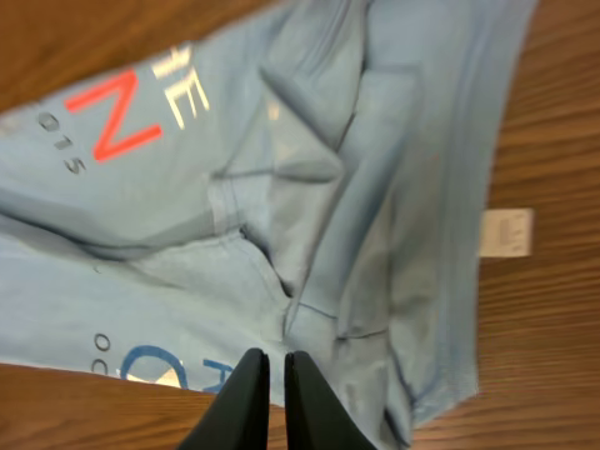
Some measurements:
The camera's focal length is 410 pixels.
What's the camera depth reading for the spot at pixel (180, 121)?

Its depth is about 24.5 cm.

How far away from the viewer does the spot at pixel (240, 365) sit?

The spot at pixel (240, 365) sits about 8.0 cm away.

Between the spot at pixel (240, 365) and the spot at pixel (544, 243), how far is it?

Best guess: 20.0 cm.

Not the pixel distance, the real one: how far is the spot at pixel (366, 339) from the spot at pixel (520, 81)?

~15.3 cm

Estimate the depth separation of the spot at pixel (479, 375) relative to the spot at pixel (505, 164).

The spot at pixel (479, 375) sits 3.4 cm further back.

